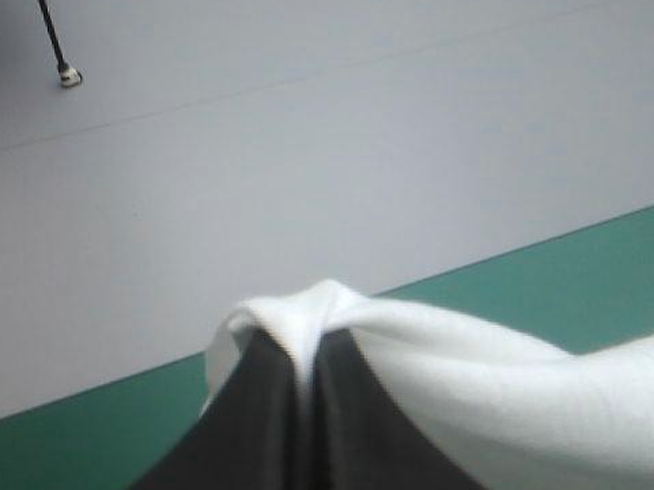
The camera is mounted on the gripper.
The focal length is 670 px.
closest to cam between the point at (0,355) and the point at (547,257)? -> the point at (547,257)
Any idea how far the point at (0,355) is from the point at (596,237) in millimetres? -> 1409 mm
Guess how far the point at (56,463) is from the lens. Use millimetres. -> 537 mm
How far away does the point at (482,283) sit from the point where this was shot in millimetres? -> 644 mm
